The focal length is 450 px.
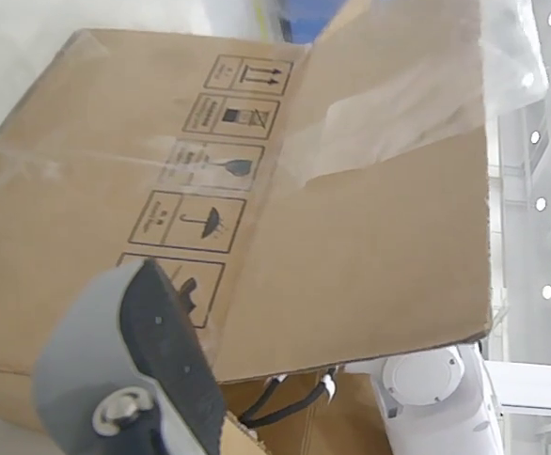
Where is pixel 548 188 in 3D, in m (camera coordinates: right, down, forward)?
(4.260, -0.673, 6.432)

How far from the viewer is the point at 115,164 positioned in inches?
10.65

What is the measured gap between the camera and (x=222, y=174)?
0.253 m

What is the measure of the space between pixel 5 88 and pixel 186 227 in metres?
0.148

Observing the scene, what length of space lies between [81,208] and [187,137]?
66 millimetres

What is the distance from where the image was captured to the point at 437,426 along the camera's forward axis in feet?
1.303

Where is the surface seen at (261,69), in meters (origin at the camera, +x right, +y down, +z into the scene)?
(-0.007, -0.099, 0.299)

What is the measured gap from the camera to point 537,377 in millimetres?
5030

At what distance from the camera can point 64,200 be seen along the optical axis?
0.857ft

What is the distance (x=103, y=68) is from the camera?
0.322 metres

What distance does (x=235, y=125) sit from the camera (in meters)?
0.273

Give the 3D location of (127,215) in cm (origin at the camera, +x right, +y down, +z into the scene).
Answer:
(-7.2, -0.5, 24.8)

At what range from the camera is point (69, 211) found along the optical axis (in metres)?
0.256

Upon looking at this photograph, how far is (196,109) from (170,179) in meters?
0.053

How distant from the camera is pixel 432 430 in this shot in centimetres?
40.0
